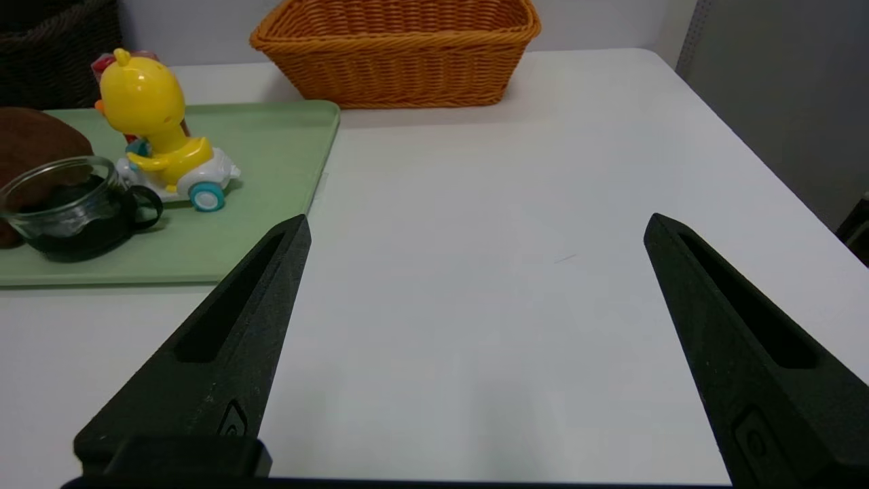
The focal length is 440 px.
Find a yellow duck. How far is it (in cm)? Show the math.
Position in the image: (140, 106)
Opposite edges: (124, 133), (183, 96)
Apparent span = √((183 - 124)² + (133 - 96)²) = 70 px
Actual span ≈ 4.9 cm
Depth = focal length × actual span / apparent span = 440 × 4.9 / 70 = 30.8 cm
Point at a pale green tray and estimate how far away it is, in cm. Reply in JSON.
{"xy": [275, 136], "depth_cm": 45.3}
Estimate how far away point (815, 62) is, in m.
0.64
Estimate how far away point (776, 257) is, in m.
0.31
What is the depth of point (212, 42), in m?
0.61
